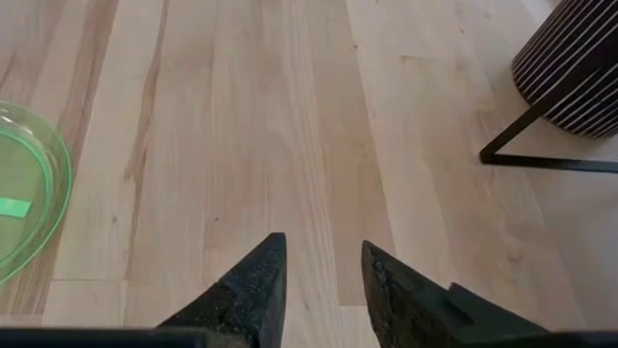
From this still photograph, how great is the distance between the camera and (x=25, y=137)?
277 mm

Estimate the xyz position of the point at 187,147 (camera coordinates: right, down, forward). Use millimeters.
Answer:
(-96, -21, 304)

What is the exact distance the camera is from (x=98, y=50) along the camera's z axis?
0.33 meters

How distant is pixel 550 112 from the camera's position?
40.1 centimetres

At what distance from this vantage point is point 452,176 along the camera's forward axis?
0.35m

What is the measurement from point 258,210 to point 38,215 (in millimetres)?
150

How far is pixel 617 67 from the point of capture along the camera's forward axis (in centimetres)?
34.2

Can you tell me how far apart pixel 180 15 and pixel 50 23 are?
0.11m

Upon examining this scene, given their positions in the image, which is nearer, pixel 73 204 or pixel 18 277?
pixel 18 277

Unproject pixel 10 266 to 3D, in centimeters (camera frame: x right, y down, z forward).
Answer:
(-18.8, 5.9, 23.3)

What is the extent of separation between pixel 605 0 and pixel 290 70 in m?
0.26

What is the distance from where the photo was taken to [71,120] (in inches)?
11.52

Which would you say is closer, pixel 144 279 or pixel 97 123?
pixel 144 279

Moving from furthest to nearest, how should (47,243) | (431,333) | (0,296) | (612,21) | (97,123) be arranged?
(612,21) > (97,123) > (47,243) > (0,296) > (431,333)

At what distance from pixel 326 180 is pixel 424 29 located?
23.1cm

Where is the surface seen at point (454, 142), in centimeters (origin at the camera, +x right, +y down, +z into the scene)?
(13.1, -2.9, 36.7)

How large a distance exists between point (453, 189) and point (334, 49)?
0.576ft

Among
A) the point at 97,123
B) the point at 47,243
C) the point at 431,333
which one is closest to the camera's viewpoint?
the point at 431,333

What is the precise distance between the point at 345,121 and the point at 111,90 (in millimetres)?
198

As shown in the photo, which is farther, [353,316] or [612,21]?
[612,21]

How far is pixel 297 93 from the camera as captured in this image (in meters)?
0.35

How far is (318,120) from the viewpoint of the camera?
345 mm

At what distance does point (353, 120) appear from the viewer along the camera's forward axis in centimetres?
35.4
